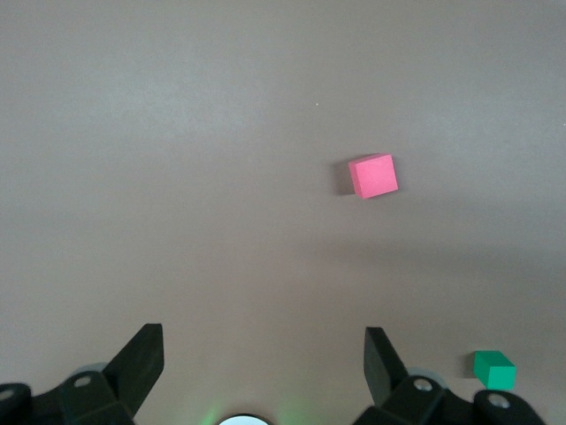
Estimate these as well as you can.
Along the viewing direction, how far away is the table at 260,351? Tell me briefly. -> The table at 260,351 sits about 0.684 meters away.
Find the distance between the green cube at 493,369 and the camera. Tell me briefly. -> Its depth is about 0.633 meters.
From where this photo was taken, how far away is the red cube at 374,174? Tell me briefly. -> Approximately 0.553 meters.
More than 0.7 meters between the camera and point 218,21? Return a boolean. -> false
